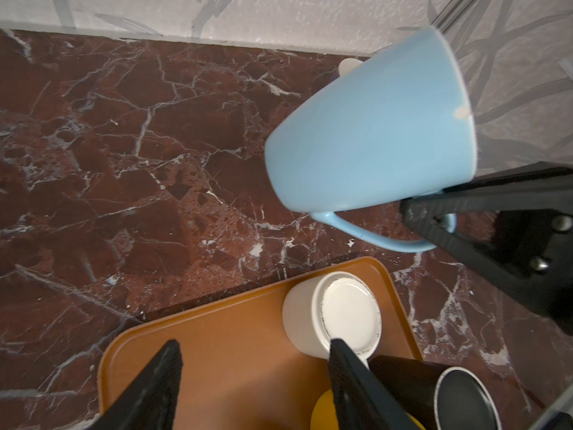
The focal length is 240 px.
Prompt: Would a sideways shift to the camera's left take the gripper away from or toward the light blue mug?
Response: Away from.

Prompt: Would you agree or disagree with calling it a mistake to say the light blue mug is left of the gripper from the camera's view?
Response: Agree.

